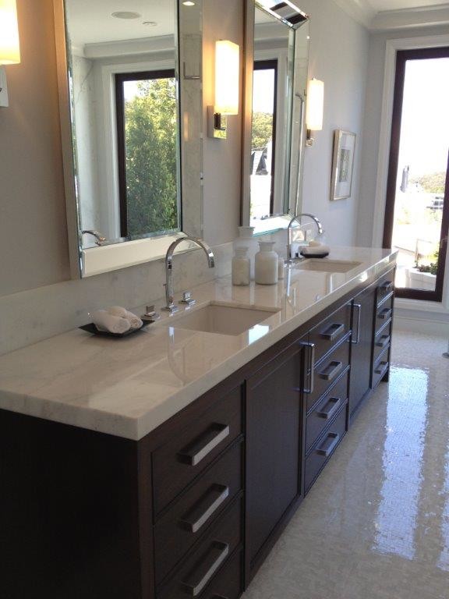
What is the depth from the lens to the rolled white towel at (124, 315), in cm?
169.4
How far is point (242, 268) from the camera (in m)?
2.457
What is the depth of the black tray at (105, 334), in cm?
165.8
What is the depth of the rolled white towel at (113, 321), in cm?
164.1
